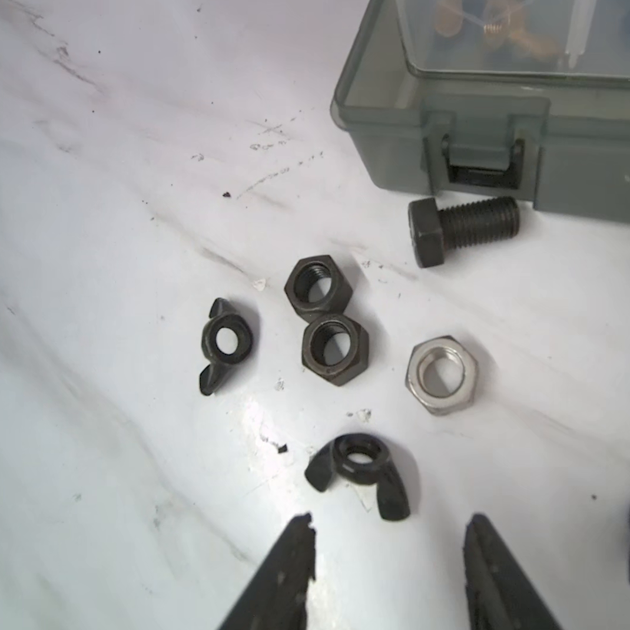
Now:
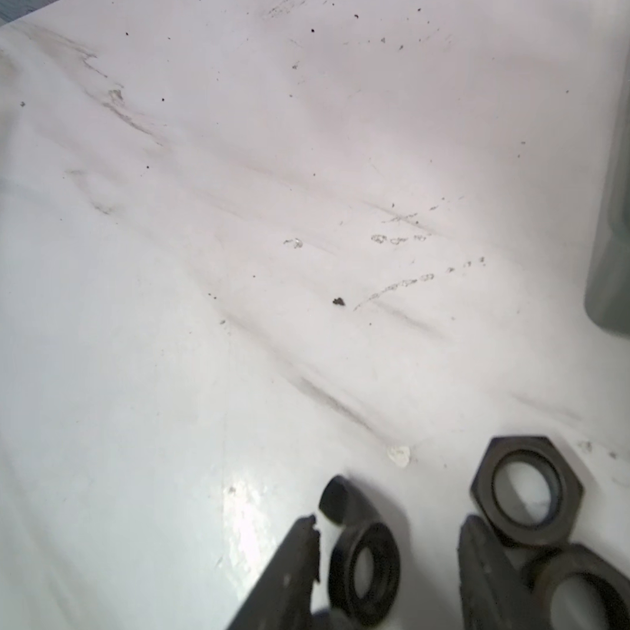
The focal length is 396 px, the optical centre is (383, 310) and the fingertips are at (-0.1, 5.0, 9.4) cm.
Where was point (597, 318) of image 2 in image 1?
[373, 181]
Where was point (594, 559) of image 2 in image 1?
[343, 316]
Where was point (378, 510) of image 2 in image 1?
[239, 311]
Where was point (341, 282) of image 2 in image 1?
[228, 181]
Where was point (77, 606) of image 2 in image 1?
[78, 389]
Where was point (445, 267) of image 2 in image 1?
[297, 162]
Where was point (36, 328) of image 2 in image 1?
[31, 240]
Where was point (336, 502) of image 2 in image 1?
[214, 309]
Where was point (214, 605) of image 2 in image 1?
[155, 378]
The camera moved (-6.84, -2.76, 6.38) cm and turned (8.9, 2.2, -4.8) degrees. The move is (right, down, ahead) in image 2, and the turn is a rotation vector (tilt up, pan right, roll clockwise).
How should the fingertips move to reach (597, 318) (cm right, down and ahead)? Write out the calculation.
In image 1: (373, 181)
Lens distortion: small
Corrected for the turn = (373, 181) rotated by (-8.9, -2.2, 4.8) degrees = (366, 245)
Shift in x = 366 - 597 = -231 px
Pixels from centre = 366 - 383 = -17 px
Depth = (focal length * move right - pixels from centre * move ahead) / shift = (396 * (-6.84) - (-17) * 6.38) / (-231) = (-2708.64 - (-108.46)) / (-231) = -2600.18 / (-231) = 11.3 cm
Right of the camera = (x - centre x) * depth / focal length = (597 - 383) * 11.3 / 396 = 6.1 cm
Down from the camera = (y - centre y) * depth / focal length = (318 - 310) * 11.3 / 396 = 0.2 cm
Offset = (right, down, depth) - fingertips = (6.1, 0.2, 11.3) - (-0.1, 5.0, 9.4) = (6.2, -4.8, 1.9) cm
If I closed now, would that point be between the fingertips? no
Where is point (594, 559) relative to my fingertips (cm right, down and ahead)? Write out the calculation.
In image 1: (343, 316)
Lens distortion: small
Corrected for the turn = (343, 316) rotated by (-8.9, -2.2, 4.8) degrees = (324, 374)
Shift in x = 324 - 594 = -270 px
Pixels from centre = 324 - 383 = -59 px
Depth = (focal length * move right - pixels from centre * move ahead) / shift = (396 * (-6.84) - (-59) * 6.38) / (-270) = (-2708.64 - (-376.42)) / (-270) = -2332.22 / (-270) = 8.6 cm
Right of the camera ≈ 4.6 cm
Down from the camera ≈ 5.1 cm
Offset = (right, down, depth) - fingertips = (4.6, 5.1, 8.6) - (-0.1, 5.0, 9.4) = (4.7, 0.1, -0.8) cm
If I closed now, would that point be between the fingertips? maybe
